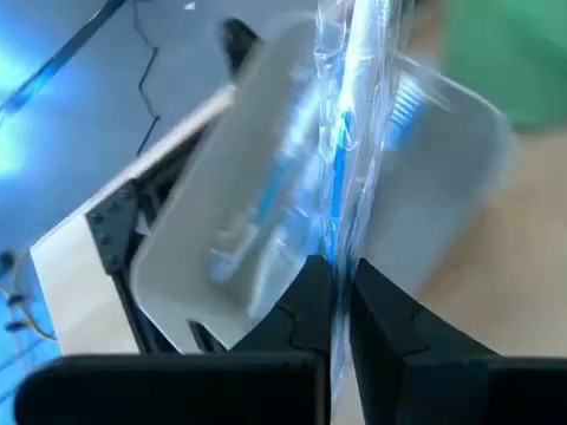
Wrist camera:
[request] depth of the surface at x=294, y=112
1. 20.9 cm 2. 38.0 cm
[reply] 1
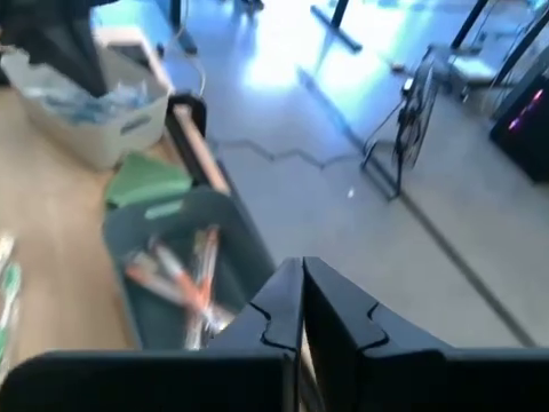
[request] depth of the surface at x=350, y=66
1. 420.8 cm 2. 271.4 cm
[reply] 2
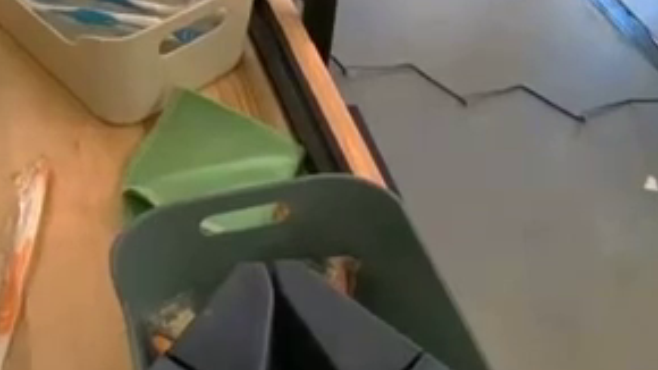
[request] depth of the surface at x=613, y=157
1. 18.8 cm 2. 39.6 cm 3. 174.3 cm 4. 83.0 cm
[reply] 3
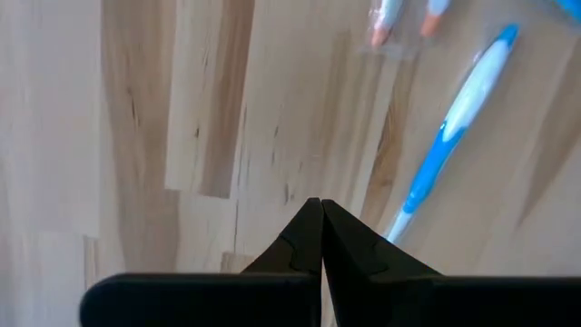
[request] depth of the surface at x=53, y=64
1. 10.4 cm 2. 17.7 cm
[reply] 2
